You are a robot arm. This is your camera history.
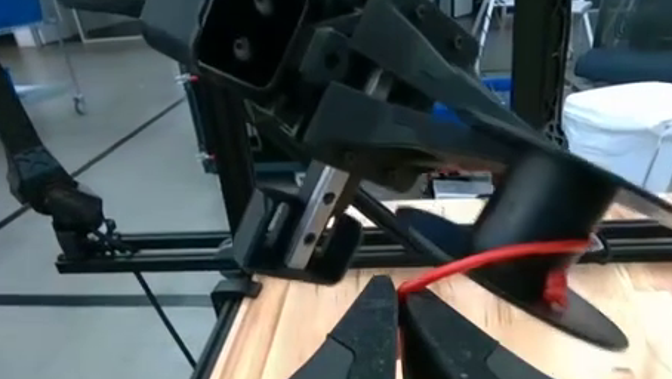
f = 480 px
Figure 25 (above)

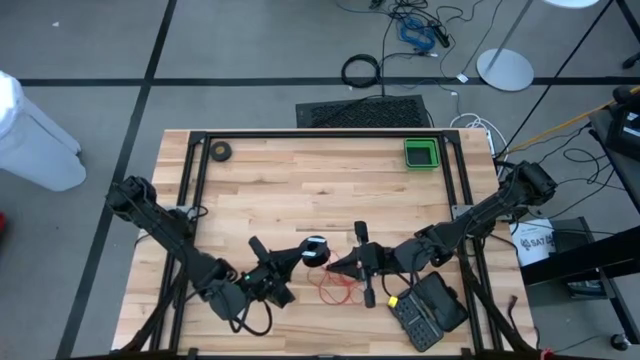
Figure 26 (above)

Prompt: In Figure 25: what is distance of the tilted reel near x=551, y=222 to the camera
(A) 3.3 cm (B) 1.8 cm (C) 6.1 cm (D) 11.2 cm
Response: D

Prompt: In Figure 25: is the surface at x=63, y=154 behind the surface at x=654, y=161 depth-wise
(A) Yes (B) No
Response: A

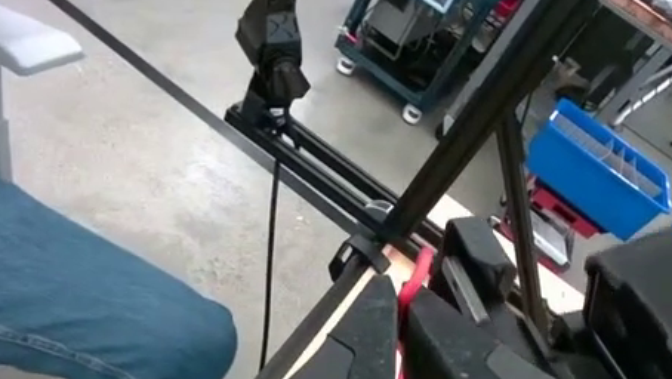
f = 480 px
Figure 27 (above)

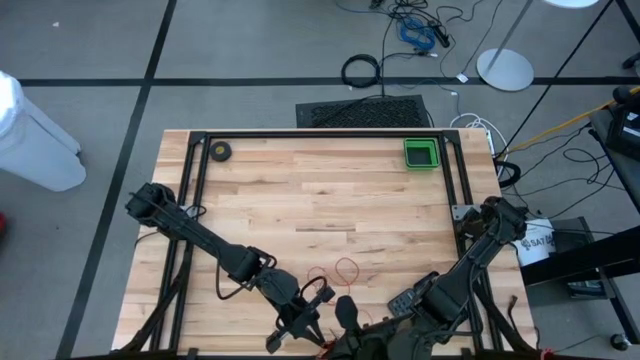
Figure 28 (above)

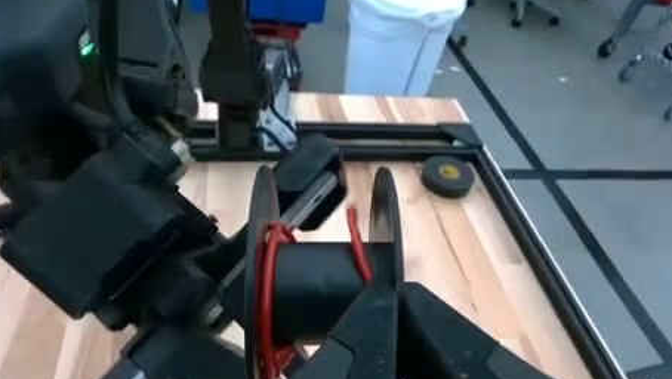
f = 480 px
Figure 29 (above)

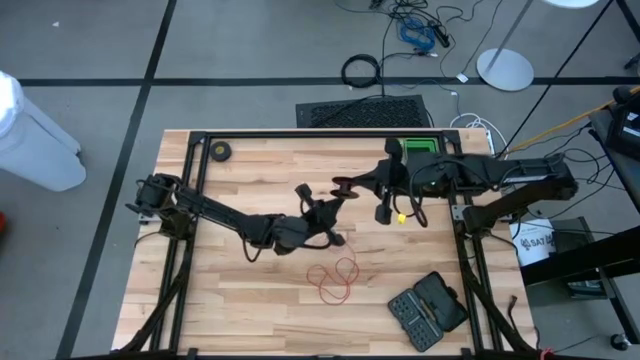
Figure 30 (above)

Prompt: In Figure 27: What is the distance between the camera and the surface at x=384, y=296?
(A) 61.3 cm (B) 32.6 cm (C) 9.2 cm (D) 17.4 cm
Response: C

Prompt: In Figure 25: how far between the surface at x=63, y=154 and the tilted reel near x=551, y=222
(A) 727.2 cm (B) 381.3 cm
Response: B

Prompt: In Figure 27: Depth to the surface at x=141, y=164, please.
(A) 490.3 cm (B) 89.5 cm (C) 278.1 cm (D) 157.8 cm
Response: D

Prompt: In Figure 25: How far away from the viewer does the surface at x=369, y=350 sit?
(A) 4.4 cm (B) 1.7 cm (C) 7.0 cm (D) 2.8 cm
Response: C

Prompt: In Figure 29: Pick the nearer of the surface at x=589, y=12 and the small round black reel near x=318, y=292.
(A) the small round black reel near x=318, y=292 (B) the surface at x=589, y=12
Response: A

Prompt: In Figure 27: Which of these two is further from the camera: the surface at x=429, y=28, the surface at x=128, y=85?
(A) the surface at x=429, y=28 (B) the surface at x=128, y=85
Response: A

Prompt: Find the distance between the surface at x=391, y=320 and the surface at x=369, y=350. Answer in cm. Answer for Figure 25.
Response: 1.2 cm

